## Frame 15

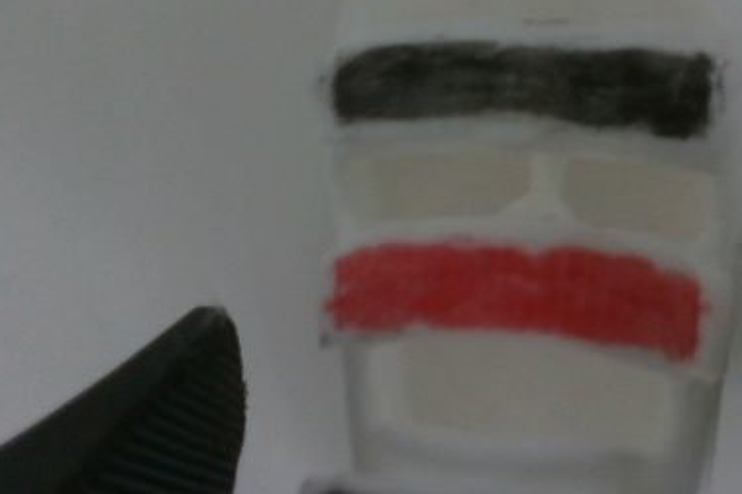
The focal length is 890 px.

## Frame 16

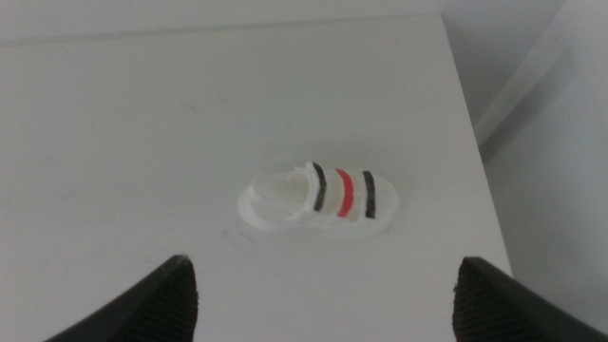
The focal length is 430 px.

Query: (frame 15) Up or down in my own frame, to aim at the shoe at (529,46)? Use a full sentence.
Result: As shown by the wrist cam, the gripper reaches the shoe at (529,46) in aim by moving up.
